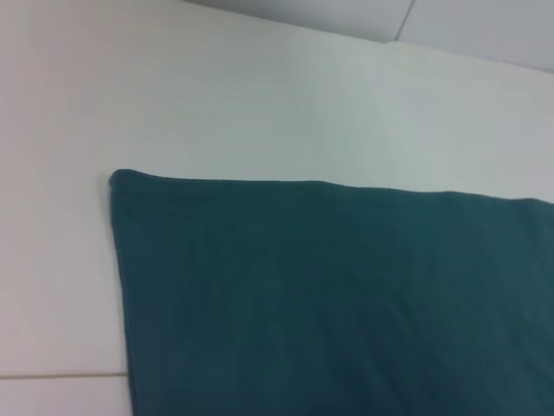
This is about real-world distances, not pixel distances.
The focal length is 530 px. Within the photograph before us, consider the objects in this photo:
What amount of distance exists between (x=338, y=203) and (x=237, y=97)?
180 mm

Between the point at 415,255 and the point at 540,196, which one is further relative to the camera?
the point at 540,196

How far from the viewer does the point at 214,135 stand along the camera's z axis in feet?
1.609

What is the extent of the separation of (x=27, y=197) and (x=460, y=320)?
1.049 ft

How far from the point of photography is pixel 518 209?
529 millimetres

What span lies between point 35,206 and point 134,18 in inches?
14.03

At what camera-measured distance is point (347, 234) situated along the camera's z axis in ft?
1.401

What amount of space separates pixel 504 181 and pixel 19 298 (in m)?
0.484

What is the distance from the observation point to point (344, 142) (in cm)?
54.5

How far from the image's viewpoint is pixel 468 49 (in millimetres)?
862

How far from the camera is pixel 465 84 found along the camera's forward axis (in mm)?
766

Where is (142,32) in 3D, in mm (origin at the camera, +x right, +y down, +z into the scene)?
(-149, -207, 614)

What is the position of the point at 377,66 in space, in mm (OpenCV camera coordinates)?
(147, -200, 730)

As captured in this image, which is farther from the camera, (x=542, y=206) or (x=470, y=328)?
(x=542, y=206)

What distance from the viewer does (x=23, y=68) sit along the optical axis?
1.612 feet

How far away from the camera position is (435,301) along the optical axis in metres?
0.397

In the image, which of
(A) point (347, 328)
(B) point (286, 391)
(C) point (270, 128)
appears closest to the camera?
(B) point (286, 391)

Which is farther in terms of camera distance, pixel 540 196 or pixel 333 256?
pixel 540 196

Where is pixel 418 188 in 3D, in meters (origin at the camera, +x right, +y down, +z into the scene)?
(0.143, -0.022, 0.514)

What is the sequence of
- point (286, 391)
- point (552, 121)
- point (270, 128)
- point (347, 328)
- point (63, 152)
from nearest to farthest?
point (286, 391), point (347, 328), point (63, 152), point (270, 128), point (552, 121)

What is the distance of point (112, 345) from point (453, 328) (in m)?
0.233

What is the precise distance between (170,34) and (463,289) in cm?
44.0

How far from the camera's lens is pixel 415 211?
0.478 m
